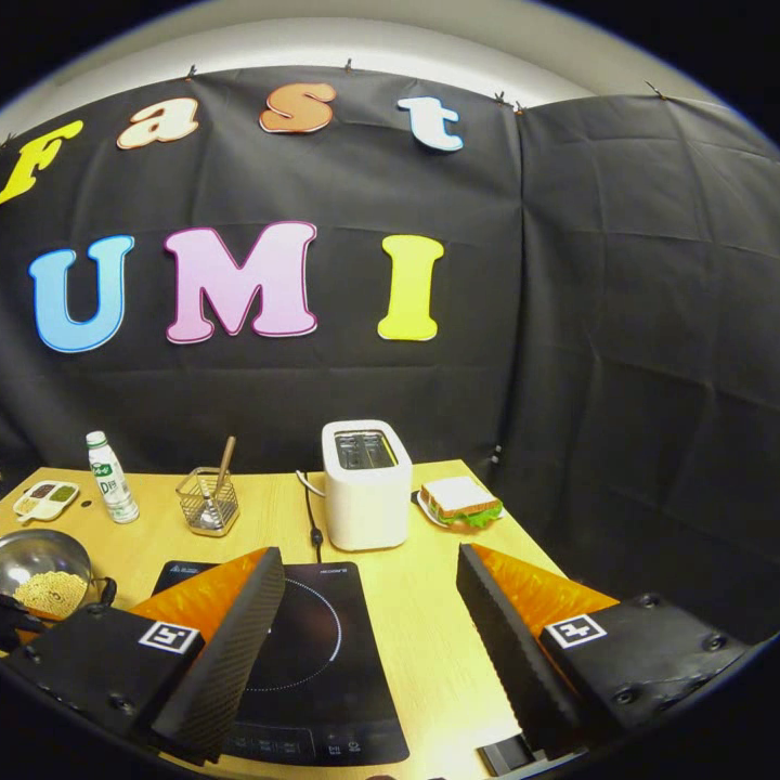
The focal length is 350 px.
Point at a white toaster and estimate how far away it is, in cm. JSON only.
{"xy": [367, 462], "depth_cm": 51.4}
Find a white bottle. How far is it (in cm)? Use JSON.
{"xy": [112, 483], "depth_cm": 50.9}
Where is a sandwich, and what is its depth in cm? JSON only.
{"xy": [458, 502], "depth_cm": 55.9}
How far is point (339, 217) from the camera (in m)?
0.777
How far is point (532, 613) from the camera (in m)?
0.075
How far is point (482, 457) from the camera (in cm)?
108.4
